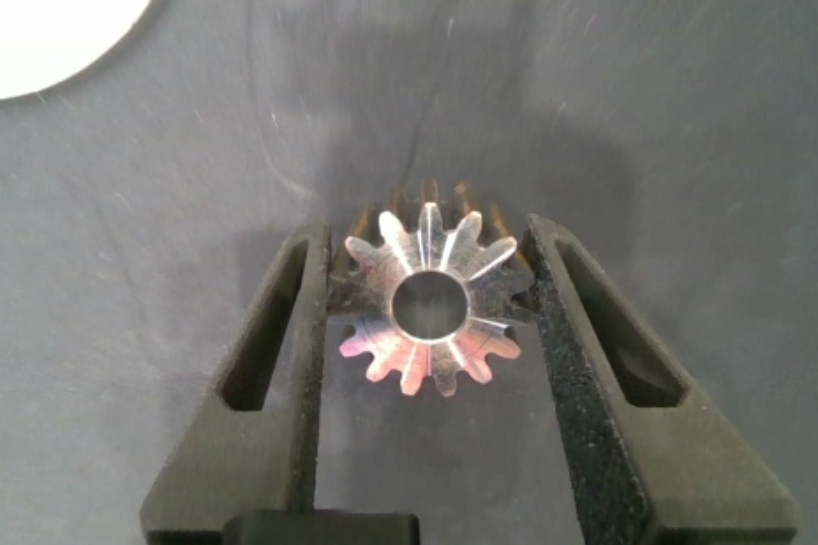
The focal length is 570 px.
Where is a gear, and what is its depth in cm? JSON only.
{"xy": [429, 260], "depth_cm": 11.3}
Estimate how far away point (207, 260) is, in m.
0.164
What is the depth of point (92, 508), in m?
0.203
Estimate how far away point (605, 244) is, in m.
0.153
